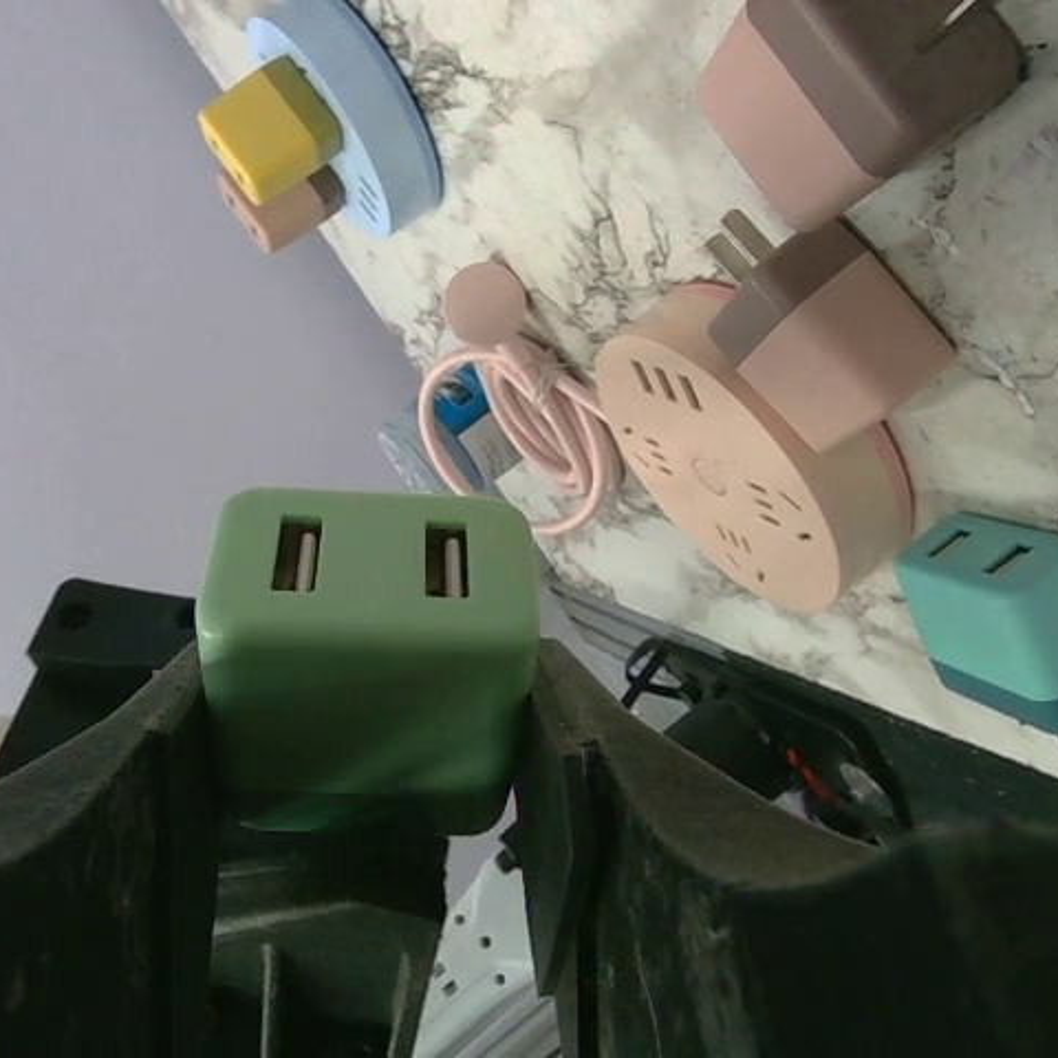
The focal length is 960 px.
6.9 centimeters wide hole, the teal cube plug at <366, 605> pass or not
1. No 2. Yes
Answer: 2
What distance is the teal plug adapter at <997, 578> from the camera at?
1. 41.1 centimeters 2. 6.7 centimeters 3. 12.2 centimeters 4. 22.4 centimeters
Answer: 4
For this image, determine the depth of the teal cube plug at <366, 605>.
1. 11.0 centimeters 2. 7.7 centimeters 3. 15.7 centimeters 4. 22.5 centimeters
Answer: 1
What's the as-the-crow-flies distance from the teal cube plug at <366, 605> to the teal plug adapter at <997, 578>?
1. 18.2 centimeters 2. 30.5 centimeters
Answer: 1
